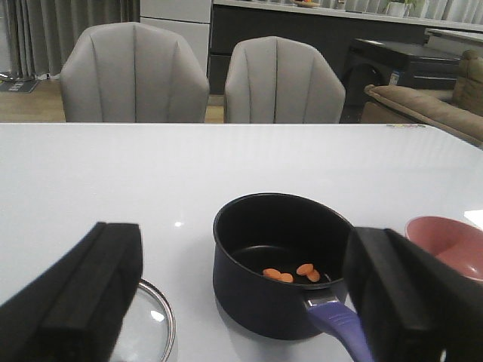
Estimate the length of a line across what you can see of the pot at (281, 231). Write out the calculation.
Real size ≈ 17.5 cm
Edge pixels: (273, 193), (295, 338)
Size in the image = √((295 - 273)² + (338 - 193)²) = 147 px
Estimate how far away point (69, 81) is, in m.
1.166
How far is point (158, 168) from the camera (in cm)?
71.1
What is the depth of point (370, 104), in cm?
190.9
